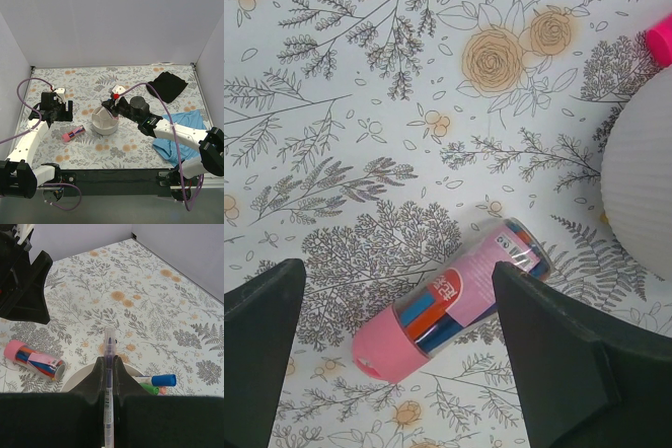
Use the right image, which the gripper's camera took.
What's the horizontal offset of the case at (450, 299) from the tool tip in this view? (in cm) 3.0 cm to the right
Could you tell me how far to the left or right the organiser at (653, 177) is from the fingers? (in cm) 12.6 cm to the right
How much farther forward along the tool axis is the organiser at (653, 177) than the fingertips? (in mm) 61 mm
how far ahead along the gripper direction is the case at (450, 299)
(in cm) 3.2 cm
